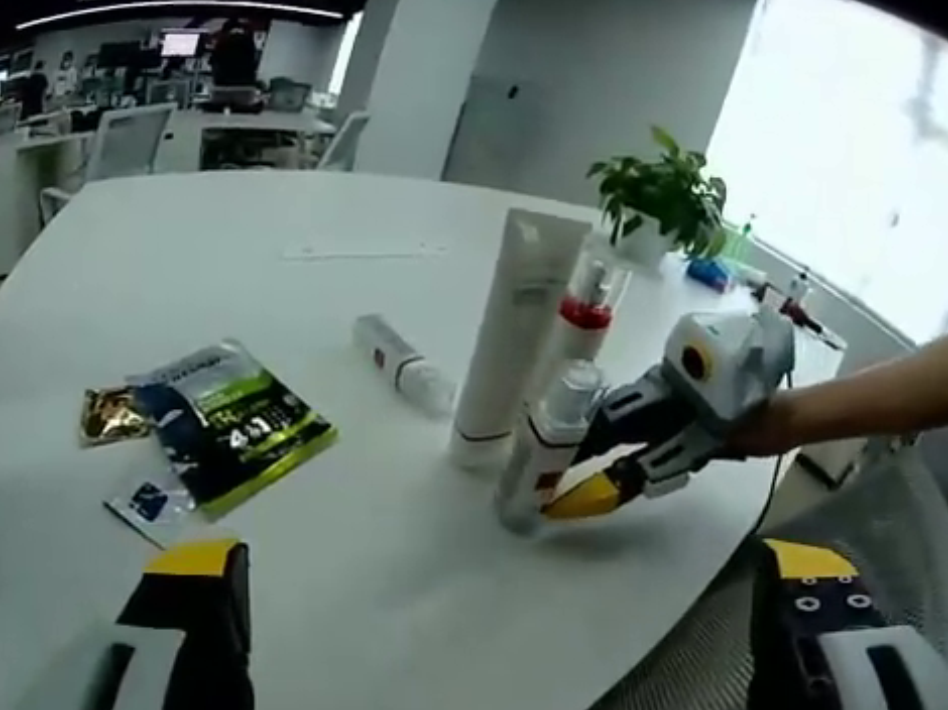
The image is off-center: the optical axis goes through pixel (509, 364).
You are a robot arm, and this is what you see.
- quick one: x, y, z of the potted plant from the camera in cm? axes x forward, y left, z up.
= 94.2, -39.1, 36.8
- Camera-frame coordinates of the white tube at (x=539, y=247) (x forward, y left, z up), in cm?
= 22.5, -1.9, 5.9
